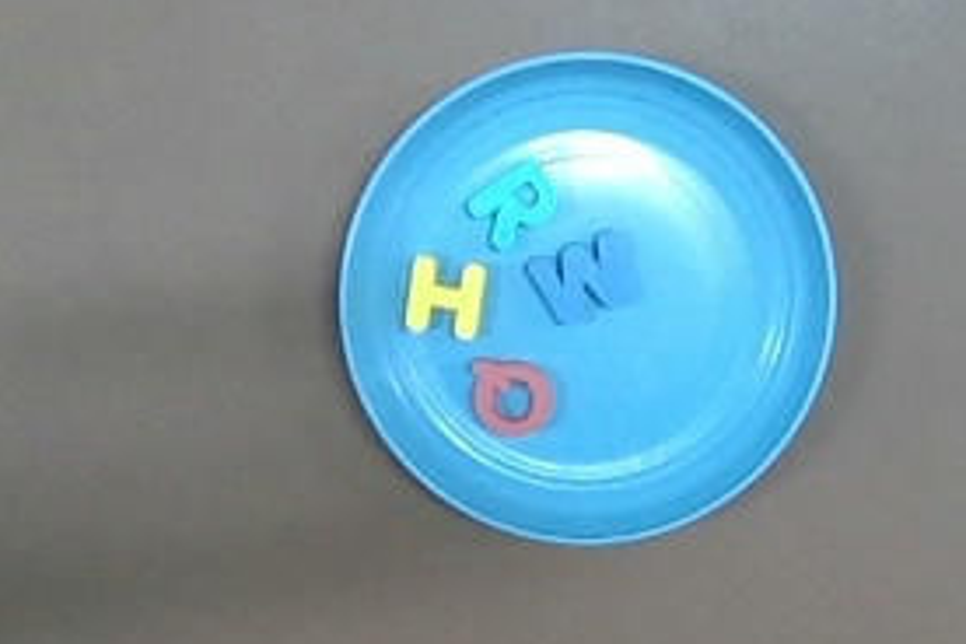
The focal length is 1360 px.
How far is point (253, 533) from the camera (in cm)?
58.4
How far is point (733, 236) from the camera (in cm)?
54.7
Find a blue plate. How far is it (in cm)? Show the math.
Location: (593, 264)
Opposite edges: (341, 297), (834, 297)
Size in pixels = 834 - 341 = 493 px
Real size ≈ 19.6 cm
Distance = focal length * real size / size in pixels = 1360 * 19.6 / 493 = 54.1 cm
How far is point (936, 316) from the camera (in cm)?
56.4
